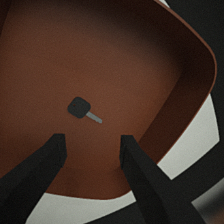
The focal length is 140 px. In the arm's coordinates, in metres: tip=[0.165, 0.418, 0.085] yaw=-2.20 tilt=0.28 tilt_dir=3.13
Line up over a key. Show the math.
Key: at (82, 109)
Where the gripper would land: (85, 98)
Gap right in the image ≈ -0.006 m
Gap up in the image ≈ -0.014 m
Image right, in the arm's axes = (cos(yaw), sin(yaw)) = (cos(-2.20), sin(-2.20)) = (-0.589, -0.808)
Image up, in the arm's axes = (-sin(yaw), cos(yaw)) = (0.808, -0.589)
Move = gap right · image right + gap up · image up = -0.006 · (-0.589, -0.808) + (-0.014) · (0.808, -0.589) = (-0.008, 0.013) m
New position = tip + move = (0.165, 0.418) + (-0.008, 0.013) = (0.157, 0.431) m
Length of the move = √((-0.008)² + 0.013²) = 0.015 m
Already lined up (within 0.02 m)? 0.015 < 0.02, so yes
